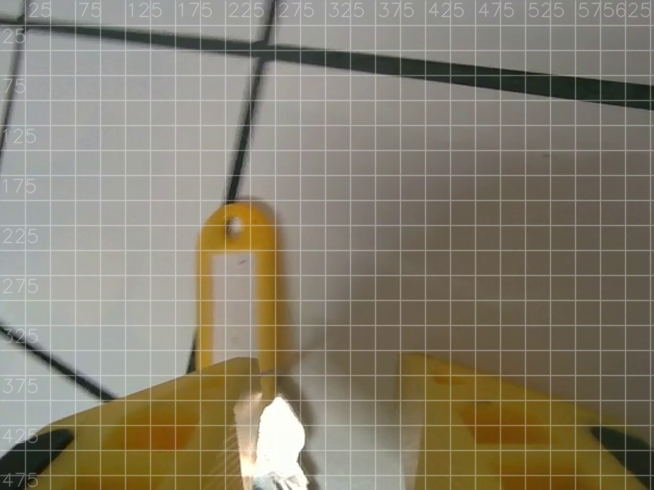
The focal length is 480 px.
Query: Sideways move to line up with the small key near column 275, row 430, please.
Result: 11 mm to the left.
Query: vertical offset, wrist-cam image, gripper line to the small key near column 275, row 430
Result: 20 mm down.
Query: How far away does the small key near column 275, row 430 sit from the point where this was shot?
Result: 106 mm.
